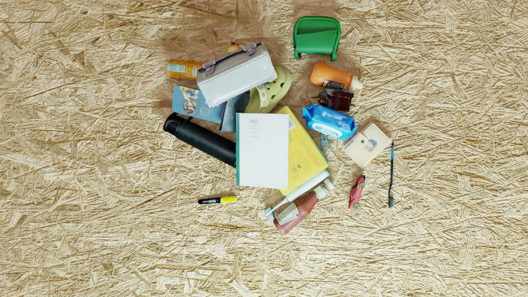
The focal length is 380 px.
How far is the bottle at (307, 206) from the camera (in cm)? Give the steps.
Opposite edges: (277, 229), (330, 181)
Real size parallel to the image plane ≈ 20.6 cm
Size in the image = √((330 − 277)² + (229 − 181)²) = 72 px
Depth = focal length × real size ÷ size in the image = 380 × 20.6 ÷ 72 = 108.7 cm
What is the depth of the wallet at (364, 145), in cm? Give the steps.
Opposite edges: (351, 158), (381, 131)
Real size parallel to the image plane ≈ 11.7 cm
Size in the image = √((381 − 351)² + (158 − 131)²) = 40 px
Depth = focal length × real size ÷ size in the image = 380 × 11.7 ÷ 40 = 111.2 cm
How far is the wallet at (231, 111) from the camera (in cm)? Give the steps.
Opposite edges: (244, 92), (225, 131)
Real size parallel to the image plane ≈ 12.4 cm
Size in the image = √((244 − 225)² + (131 − 92)²) = 43 px
Depth = focal length × real size ÷ size in the image = 380 × 12.4 ÷ 43 = 109.6 cm
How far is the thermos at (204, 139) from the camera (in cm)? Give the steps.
Opposite edges: (165, 120), (235, 155)
Real size parallel to the image plane ≈ 23.3 cm
Size in the image = √((235 − 165)² + (155 − 120)²) = 78 px
Depth = focal length × real size ÷ size in the image = 380 × 23.3 ÷ 78 = 113.5 cm
